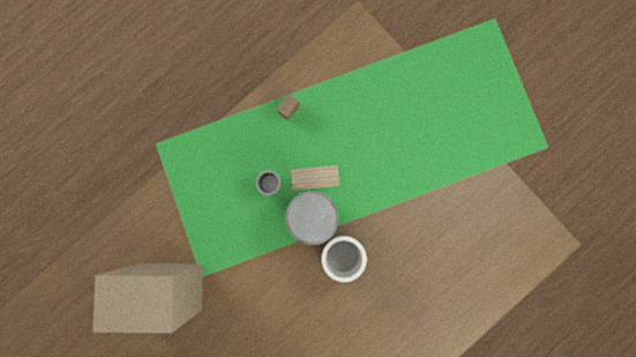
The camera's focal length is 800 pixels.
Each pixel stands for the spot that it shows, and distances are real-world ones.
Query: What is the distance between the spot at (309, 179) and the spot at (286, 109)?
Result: 119 mm
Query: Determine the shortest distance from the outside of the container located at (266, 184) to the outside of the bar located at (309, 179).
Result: 16 mm
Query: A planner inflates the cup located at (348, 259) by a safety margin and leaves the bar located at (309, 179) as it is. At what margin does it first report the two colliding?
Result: 76 mm
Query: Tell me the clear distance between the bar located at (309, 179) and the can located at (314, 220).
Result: 7 mm
